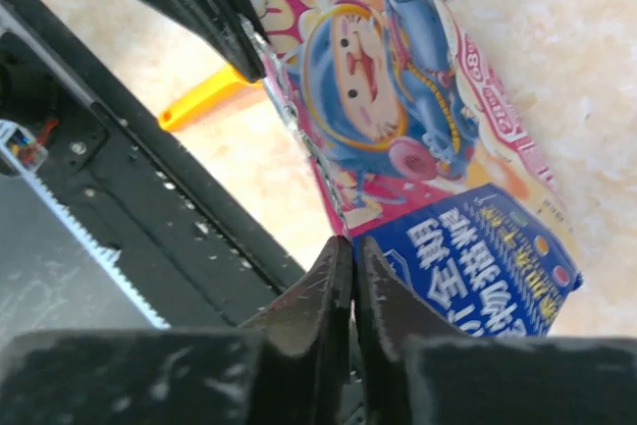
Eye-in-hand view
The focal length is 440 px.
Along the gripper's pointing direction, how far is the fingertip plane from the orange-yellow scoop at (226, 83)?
Around 0.285 metres.
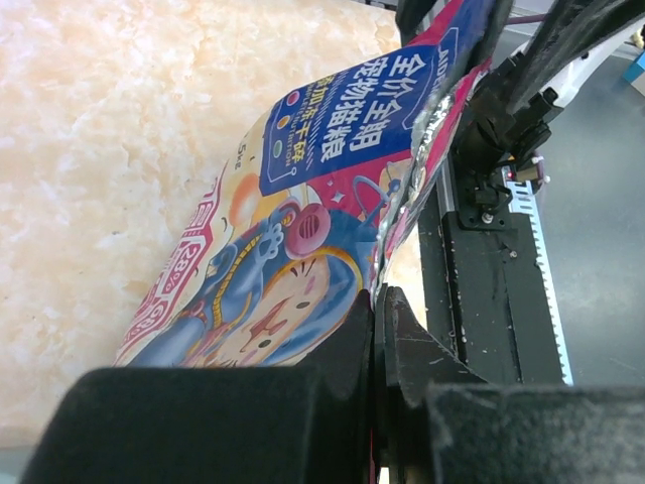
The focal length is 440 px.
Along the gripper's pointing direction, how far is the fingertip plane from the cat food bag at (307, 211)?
Around 0.084 metres.
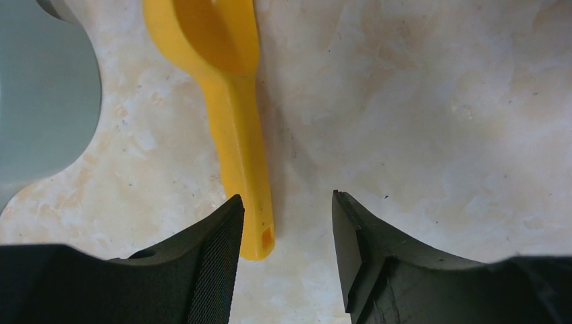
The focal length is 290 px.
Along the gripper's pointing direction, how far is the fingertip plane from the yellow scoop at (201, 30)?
Around 0.058 metres.
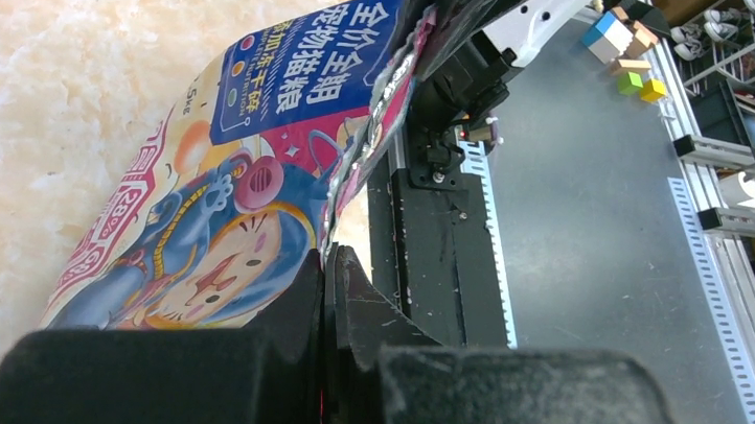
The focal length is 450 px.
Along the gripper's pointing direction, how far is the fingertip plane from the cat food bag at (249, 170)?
Around 0.087 metres.
